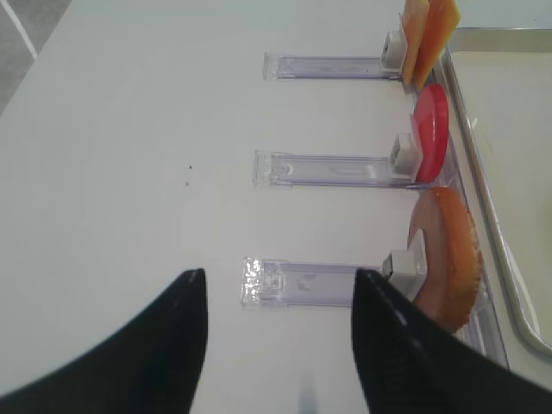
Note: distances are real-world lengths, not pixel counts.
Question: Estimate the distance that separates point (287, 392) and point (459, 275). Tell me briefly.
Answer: My estimate is 132 mm.

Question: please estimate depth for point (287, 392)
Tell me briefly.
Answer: I'd say 269 mm.

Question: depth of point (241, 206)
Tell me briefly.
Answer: I'd say 360 mm.

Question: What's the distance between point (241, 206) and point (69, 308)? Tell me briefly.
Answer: I'd say 151 mm.

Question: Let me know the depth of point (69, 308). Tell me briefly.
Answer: Approximately 317 mm.

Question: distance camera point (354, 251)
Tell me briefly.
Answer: Point (354, 251) sits about 323 mm away.

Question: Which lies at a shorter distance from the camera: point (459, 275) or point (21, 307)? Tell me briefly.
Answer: Point (459, 275) is the nearer one.

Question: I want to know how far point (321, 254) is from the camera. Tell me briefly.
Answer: 325 mm.

